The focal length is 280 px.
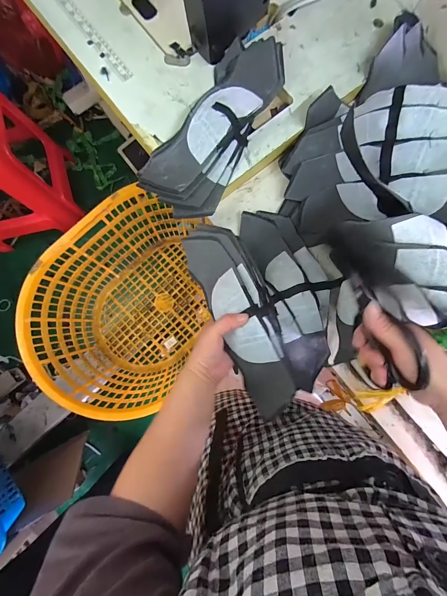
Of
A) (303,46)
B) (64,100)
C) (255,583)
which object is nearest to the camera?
(255,583)

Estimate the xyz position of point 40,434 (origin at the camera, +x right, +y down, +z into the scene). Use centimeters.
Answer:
(-60.0, 44.8, 91.3)

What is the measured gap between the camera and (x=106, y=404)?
68.0 cm

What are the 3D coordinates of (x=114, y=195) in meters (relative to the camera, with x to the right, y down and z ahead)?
(-0.264, -0.248, 0.674)

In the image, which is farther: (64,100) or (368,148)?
(64,100)

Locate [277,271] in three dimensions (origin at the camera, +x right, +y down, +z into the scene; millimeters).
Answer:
(91, -44, 469)

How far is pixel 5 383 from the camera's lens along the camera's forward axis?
106.2cm

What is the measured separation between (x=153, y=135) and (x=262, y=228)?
0.800 ft

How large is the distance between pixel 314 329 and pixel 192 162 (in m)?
0.337

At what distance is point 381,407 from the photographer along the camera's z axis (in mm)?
471

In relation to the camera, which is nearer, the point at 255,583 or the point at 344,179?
the point at 255,583

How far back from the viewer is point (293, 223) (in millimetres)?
500

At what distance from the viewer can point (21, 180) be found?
88.2cm

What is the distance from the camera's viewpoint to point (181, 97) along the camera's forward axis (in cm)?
48.1

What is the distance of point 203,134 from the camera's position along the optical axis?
17.09 inches

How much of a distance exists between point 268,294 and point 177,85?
0.396m

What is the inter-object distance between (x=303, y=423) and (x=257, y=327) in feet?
0.520

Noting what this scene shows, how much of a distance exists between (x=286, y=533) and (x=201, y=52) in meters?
0.662

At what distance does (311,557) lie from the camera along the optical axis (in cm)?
16.4

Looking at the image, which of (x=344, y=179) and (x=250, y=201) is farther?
(x=250, y=201)

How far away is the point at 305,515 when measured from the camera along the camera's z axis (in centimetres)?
20.1

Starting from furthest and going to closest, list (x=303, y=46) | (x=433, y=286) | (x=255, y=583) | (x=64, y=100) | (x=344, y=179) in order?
(x=64, y=100) → (x=303, y=46) → (x=344, y=179) → (x=433, y=286) → (x=255, y=583)

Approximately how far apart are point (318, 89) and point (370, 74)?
0.316 ft
